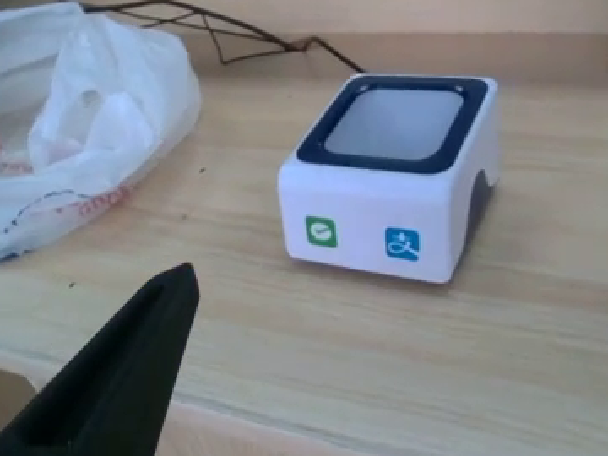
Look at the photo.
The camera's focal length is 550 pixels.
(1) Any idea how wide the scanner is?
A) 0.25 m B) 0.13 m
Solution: B
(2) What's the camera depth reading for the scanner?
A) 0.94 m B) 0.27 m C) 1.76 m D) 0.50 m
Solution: B
